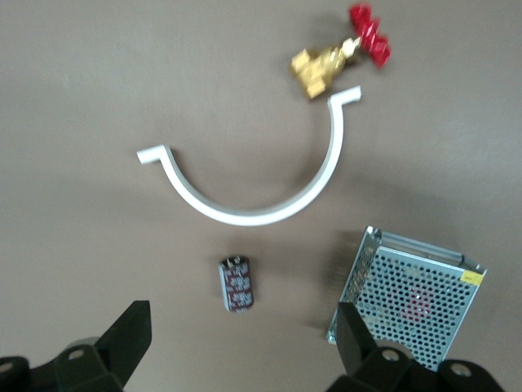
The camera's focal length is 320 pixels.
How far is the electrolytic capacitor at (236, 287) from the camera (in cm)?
30.3
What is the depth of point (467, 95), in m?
0.278
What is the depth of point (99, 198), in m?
0.309
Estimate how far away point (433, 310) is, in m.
0.285
